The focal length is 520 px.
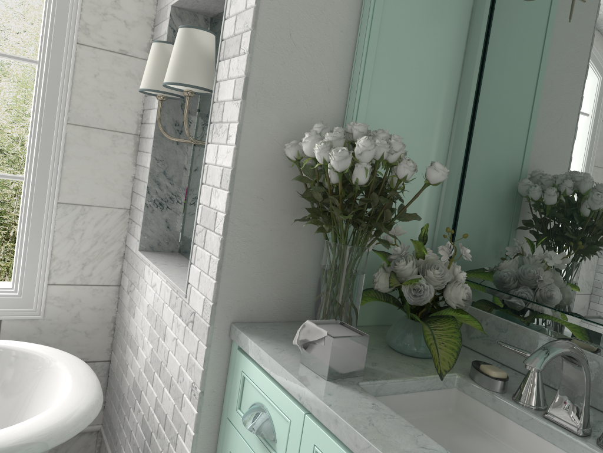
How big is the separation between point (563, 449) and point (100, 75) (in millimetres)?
2283

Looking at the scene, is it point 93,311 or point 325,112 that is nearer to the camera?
point 325,112

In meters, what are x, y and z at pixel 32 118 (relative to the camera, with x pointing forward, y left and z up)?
(2.32, 1.20, 0.38)

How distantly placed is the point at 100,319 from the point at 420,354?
171 centimetres

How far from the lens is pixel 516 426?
4.17ft

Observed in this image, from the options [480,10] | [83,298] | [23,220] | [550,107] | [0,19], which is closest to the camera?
[550,107]

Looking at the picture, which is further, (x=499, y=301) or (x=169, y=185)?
(x=169, y=185)

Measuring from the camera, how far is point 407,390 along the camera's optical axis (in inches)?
53.1

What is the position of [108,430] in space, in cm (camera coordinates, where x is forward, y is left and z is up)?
(251, 93, -109)

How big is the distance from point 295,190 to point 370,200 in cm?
34

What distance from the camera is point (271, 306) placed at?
165 cm

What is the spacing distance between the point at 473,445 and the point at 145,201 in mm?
1650

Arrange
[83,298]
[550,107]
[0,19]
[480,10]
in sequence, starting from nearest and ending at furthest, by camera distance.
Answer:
[550,107]
[480,10]
[83,298]
[0,19]

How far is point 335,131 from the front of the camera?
142cm

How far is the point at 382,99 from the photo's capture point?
168 cm

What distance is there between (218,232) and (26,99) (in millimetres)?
6317

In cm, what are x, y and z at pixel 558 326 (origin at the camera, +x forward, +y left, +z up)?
(143, -71, -33)

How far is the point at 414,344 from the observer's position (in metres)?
1.51

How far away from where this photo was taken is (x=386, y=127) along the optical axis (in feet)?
5.59

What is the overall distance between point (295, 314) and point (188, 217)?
0.89 meters

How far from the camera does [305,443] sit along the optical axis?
118 centimetres

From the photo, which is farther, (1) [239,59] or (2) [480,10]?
(2) [480,10]

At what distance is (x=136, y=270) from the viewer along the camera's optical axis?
7.73 ft
